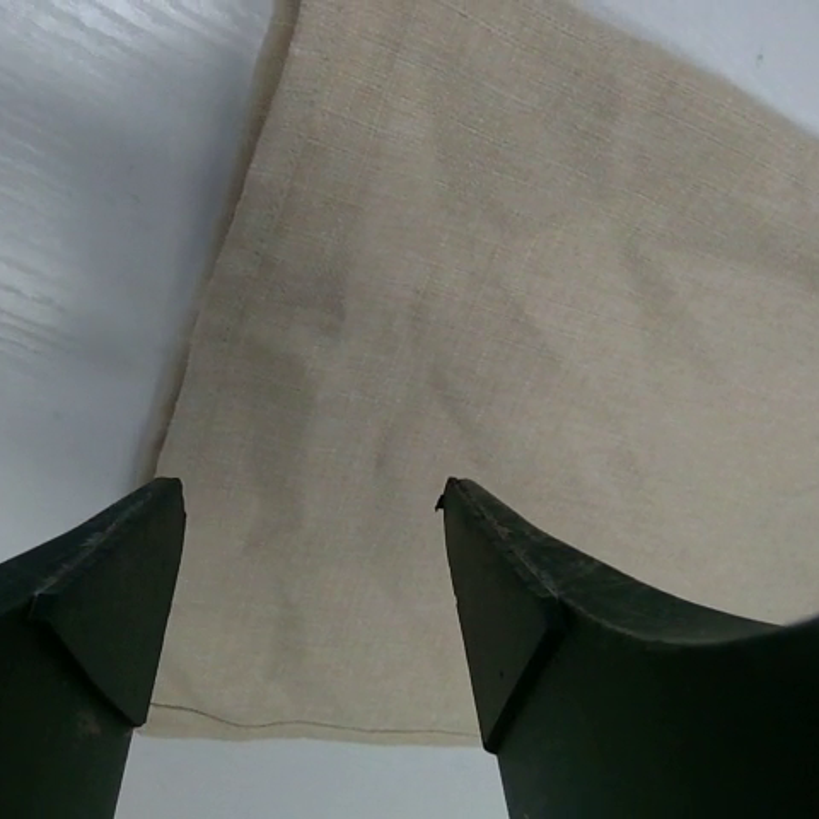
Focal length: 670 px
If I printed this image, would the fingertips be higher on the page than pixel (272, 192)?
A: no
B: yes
A: no

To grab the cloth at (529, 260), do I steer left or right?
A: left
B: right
B: right

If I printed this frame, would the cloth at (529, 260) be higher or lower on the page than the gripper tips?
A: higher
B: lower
A: higher

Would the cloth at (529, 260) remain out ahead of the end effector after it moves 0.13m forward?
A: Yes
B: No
B: No

